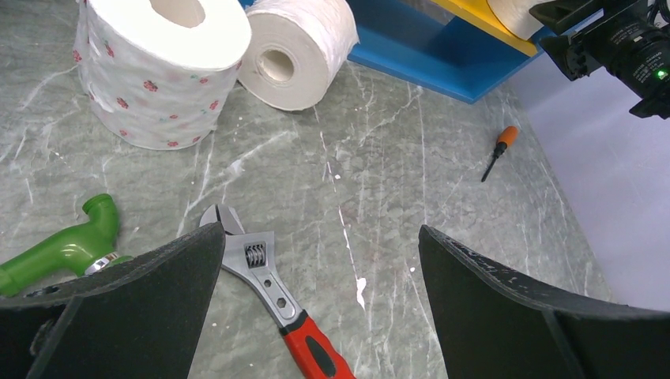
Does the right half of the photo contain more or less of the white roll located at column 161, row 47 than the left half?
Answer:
less
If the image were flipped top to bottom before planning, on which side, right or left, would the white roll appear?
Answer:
left
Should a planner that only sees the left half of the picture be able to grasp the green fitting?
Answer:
yes
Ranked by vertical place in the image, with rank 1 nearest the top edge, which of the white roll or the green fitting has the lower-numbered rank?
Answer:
the white roll
